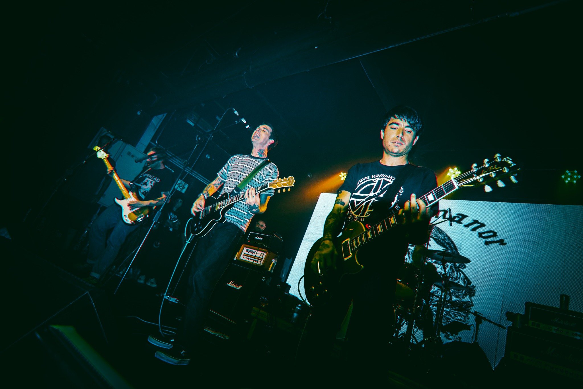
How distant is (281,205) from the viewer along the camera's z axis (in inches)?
302

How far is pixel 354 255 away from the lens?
1771mm

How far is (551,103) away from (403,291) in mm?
3822

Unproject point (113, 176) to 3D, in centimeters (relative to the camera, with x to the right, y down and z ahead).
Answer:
(-377, -37, 482)

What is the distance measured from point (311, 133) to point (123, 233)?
5.31m

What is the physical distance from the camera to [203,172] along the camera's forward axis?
9.44 meters

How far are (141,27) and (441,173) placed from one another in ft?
27.4

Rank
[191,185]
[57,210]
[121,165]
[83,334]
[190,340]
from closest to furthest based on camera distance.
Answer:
[83,334] → [190,340] → [57,210] → [121,165] → [191,185]

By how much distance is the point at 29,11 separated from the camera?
4.73m

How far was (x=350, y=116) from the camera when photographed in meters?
5.70

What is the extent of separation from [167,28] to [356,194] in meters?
6.65

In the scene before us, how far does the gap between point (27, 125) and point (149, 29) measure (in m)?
3.55

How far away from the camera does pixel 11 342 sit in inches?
30.5

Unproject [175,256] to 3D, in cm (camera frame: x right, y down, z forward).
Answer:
(-324, 172, 637)

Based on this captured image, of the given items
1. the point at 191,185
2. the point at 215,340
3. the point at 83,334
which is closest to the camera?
the point at 83,334

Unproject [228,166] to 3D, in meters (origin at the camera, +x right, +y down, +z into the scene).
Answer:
(-0.96, -0.43, 3.51)

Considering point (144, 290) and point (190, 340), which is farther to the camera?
point (144, 290)

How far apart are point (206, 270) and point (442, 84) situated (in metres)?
4.94

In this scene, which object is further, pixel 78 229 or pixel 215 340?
pixel 78 229

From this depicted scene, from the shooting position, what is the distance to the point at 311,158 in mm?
7273

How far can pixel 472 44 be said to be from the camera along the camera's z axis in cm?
347

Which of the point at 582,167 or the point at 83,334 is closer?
the point at 83,334

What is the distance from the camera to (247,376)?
1970mm
